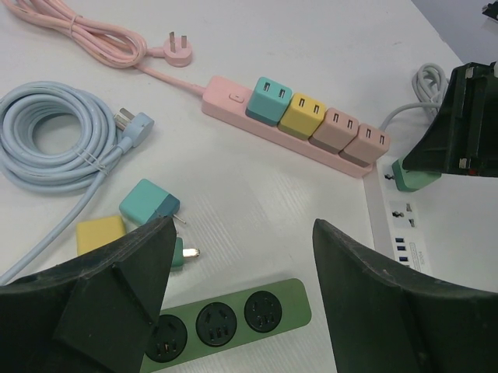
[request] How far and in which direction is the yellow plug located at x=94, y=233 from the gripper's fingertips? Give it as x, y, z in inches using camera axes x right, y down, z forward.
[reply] (-5.4, 0.9, 4.8)
